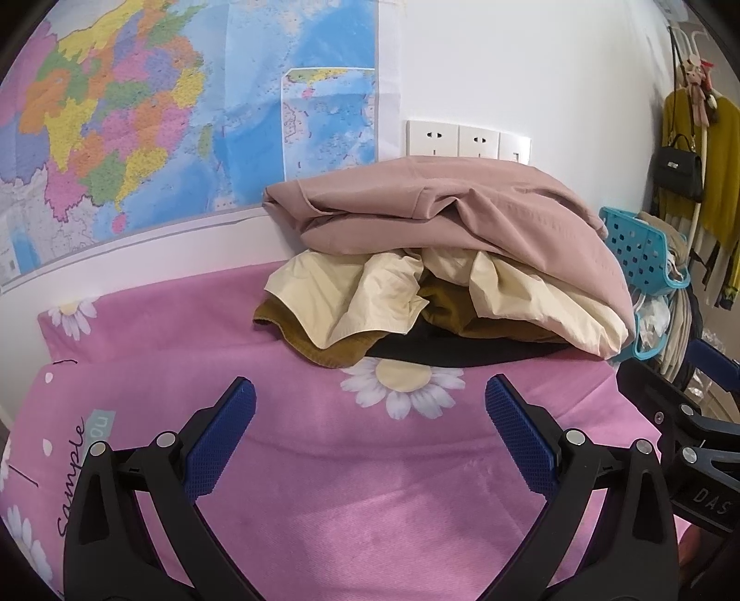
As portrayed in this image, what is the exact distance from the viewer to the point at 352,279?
309mm

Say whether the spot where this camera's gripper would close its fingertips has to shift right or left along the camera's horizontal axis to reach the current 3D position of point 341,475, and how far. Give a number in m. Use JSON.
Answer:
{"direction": "left", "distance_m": 0.024}

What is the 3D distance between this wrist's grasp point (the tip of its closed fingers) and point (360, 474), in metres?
0.14

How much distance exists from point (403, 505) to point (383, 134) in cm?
43.1

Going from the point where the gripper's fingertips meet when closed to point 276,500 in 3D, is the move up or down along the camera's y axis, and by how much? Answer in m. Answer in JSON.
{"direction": "down", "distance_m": 0.130}

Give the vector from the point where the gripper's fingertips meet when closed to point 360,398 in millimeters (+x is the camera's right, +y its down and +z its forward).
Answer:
(-11, 67, 147)

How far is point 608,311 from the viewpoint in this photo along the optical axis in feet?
0.84

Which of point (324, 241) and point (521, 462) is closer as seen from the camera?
point (521, 462)

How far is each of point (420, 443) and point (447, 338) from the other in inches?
4.89

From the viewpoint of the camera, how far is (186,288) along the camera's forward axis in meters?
0.37

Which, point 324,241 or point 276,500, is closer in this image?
point 276,500

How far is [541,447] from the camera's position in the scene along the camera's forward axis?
0.210ft

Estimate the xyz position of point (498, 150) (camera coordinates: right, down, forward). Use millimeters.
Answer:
(216, -250, 402)

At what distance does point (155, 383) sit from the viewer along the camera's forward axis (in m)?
0.26

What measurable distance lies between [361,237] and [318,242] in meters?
0.06

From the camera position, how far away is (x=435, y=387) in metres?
0.29

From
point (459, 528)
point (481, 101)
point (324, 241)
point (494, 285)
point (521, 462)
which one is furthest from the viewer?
point (481, 101)

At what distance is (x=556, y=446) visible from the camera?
0.06 m

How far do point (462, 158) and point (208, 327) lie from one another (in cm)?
43.7

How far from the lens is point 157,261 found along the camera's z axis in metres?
0.35

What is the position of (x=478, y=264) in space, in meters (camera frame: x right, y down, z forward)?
(0.104, -0.032, 0.260)

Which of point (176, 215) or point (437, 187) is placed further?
point (176, 215)

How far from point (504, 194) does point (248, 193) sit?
0.33m

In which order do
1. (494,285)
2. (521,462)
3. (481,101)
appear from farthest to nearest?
(481,101) → (494,285) → (521,462)

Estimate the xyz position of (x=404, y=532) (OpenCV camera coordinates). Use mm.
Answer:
(26, 178, 160)

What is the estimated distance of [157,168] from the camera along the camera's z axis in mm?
285

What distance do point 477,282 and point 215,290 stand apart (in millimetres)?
359
